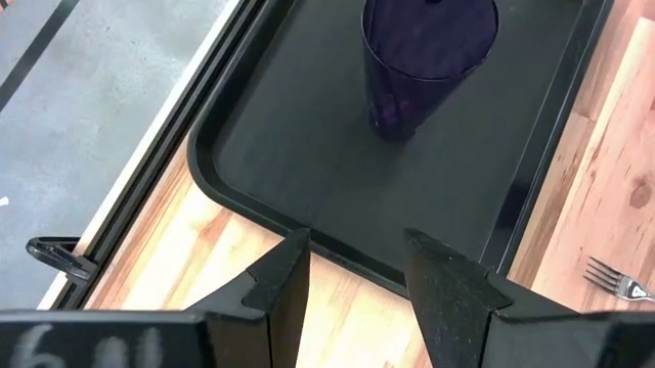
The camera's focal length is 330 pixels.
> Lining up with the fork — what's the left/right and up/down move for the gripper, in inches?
10.6 right and 5.7 down
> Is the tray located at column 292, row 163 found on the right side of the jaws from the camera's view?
no
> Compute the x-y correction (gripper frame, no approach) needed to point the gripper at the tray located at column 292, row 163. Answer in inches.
2.1 left and 1.8 down
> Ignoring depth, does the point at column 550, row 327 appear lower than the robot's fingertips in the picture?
yes
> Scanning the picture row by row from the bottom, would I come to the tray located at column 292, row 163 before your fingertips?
no
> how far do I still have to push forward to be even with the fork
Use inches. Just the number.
7.3
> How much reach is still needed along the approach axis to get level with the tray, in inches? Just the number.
10.2
